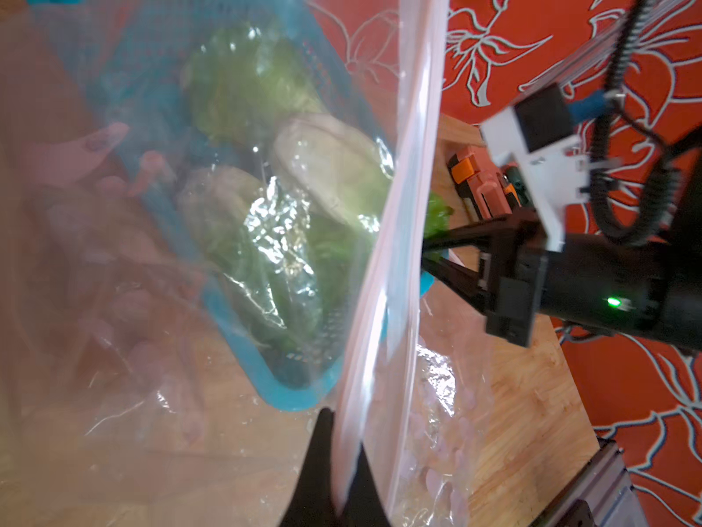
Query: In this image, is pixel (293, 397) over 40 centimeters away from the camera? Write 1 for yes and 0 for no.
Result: 0
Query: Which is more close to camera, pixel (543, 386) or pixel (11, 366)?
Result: Pixel (11, 366).
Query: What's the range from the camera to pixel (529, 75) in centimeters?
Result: 68.2 centimeters from the camera.
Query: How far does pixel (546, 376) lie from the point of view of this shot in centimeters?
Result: That's 58.4 centimeters.
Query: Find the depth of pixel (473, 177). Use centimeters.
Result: Maybe 58.3 centimeters.
